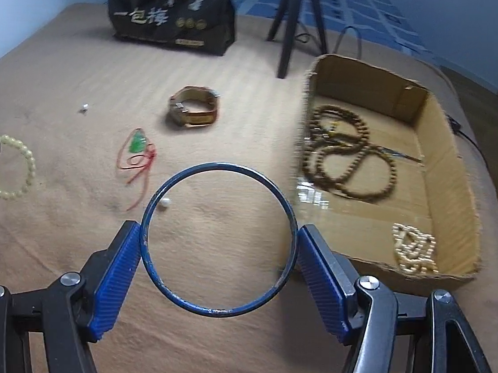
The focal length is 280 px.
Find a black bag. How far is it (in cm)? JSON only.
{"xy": [178, 4], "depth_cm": 40.6}
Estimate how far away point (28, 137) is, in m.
0.29
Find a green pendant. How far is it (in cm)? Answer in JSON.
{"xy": [138, 141], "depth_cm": 29.1}
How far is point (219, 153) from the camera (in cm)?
28.3
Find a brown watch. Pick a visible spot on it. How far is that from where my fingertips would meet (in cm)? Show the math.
Where the fingertips would meet: at (219, 228), depth ≈ 12.9 cm
Brown watch: at (181, 113), depth ≈ 30.4 cm
Ahead = object depth − fingertip depth = 30.4 − 12.9 = 17.5 cm
Right of the fingertips ≈ -4.1 cm
Down from the fingertips ≈ -8.0 cm
Straight-line distance = √(ahead² + right² + down²) = √(17.5² + (-4.1)² + (-8.0)²) = 19.7 cm
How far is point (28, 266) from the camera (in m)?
0.19
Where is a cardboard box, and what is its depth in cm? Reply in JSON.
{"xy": [432, 198], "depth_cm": 22.8}
